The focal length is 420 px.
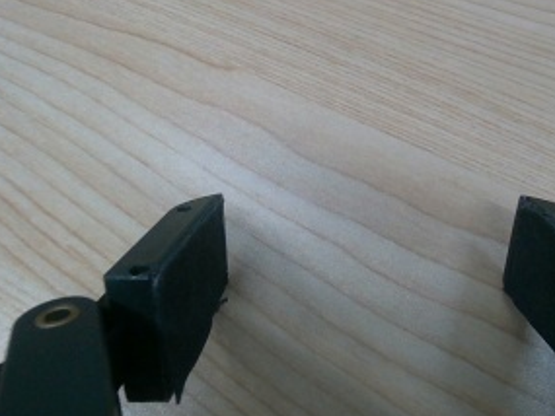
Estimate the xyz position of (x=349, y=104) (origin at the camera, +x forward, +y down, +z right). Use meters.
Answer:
(0.132, -0.033, 0.023)

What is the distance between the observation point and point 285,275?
0.356ft

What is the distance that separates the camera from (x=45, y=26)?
162 millimetres

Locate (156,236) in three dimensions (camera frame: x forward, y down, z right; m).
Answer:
(0.074, 0.005, -0.020)

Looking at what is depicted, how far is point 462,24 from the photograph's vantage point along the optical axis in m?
0.144

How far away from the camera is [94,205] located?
0.124 m

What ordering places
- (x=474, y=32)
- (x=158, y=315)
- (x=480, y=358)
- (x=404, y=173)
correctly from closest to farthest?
(x=158, y=315), (x=480, y=358), (x=404, y=173), (x=474, y=32)

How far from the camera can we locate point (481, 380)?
9.2 centimetres

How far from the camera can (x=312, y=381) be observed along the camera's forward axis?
0.096 m

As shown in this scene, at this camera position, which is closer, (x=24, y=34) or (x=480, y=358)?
(x=480, y=358)

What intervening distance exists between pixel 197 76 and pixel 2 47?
7.2 centimetres

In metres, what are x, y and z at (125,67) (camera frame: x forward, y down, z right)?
(0.148, -0.048, -0.051)

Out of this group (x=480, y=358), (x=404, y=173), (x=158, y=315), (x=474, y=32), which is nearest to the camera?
(x=158, y=315)

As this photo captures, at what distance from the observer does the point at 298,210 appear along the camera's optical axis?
116 millimetres

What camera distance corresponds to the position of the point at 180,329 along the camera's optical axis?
7.0 centimetres

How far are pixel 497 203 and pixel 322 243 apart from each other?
0.050m

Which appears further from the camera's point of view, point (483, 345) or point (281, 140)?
point (281, 140)

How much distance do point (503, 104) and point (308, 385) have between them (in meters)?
0.102

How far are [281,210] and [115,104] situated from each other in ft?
0.219

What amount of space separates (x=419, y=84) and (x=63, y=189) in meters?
0.112

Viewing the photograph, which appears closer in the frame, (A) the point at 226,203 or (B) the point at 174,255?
(B) the point at 174,255

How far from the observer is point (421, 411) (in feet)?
0.297

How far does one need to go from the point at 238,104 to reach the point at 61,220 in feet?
0.199
